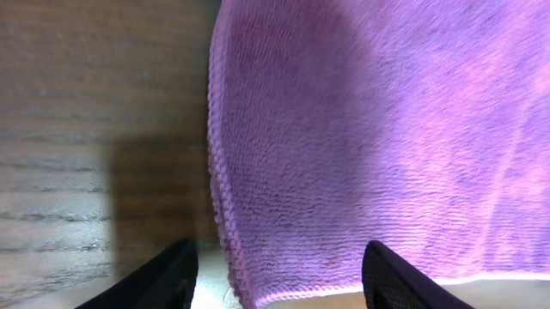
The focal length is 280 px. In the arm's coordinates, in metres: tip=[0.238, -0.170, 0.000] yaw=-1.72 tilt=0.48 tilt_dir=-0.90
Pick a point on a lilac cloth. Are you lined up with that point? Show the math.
Lilac cloth: pixel (379, 121)
Going straight down, the gripper lands at: (270, 248)
Error right in the image ≈ 0.046 m
Error up in the image ≈ 0.045 m
Image right, in the arm's axes = (cos(yaw), sin(yaw)) = (cos(-1.72), sin(-1.72)) = (-0.149, -0.989)
Image up, in the arm's axes = (-sin(yaw), cos(yaw)) = (0.989, -0.149)
Move = error right × image right + error up × image up = 0.046 × (-0.149, -0.989) + 0.045 × (0.989, -0.149) = (0.038, -0.052) m
Goal = tip + move = (0.238, -0.170) + (0.038, -0.052) = (0.276, -0.222) m
Distance to move = √(0.038² + (-0.052)²) = 0.064 m
Lined up (within 0.02 m)? 0.064 ≥ 0.02, so no
